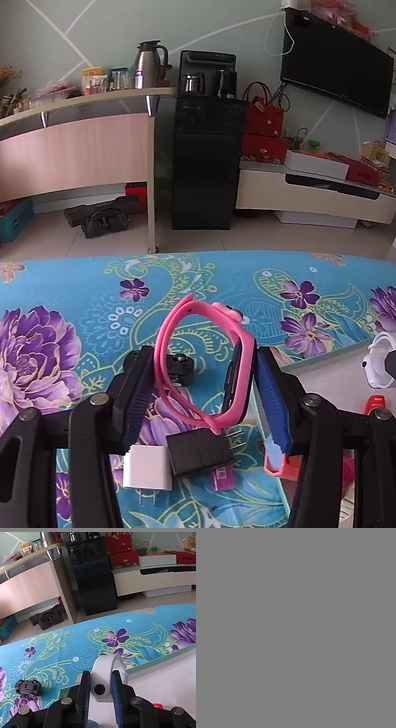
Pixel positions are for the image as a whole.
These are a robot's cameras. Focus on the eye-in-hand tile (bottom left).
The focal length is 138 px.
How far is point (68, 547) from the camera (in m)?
0.920
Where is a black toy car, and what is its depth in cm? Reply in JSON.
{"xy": [29, 687], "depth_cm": 25.0}
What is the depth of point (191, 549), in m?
1.176
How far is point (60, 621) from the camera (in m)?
1.299
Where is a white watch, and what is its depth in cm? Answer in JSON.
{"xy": [104, 680], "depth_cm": 11.3}
